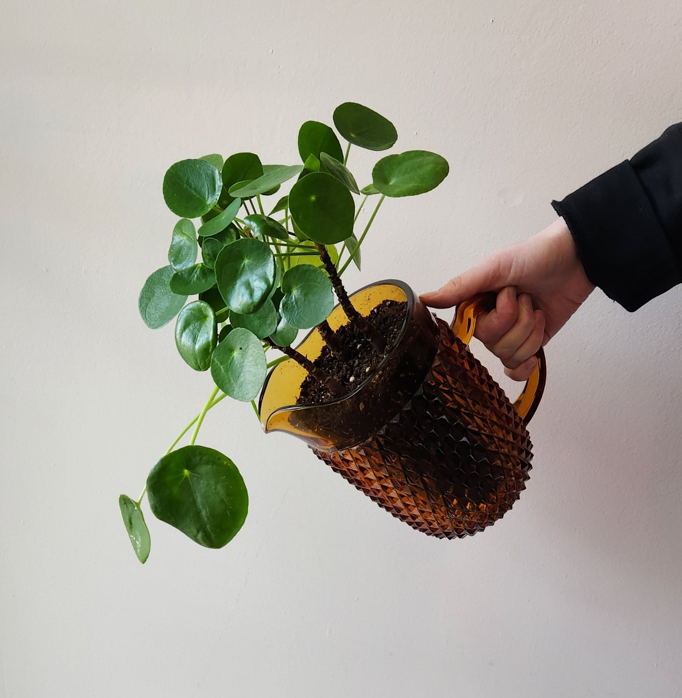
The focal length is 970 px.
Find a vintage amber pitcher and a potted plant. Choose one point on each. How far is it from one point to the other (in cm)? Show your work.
Vintage amber pitcher: at (417, 421), depth ≈ 73.8 cm
Potted plant: at (346, 354), depth ≈ 79.1 cm
Gap in the image plane ≈ 7.4 cm
Depth gap = 79.1 - 73.8 = 5.3 cm
Distance = √(gap in the image plane² + depth gap²) = √(7.4² + 5.3²) = 9.1 cm
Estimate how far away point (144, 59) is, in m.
1.093
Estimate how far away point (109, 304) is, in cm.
116.2
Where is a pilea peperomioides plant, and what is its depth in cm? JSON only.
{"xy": [258, 291], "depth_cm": 68.1}
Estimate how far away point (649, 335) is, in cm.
104.8
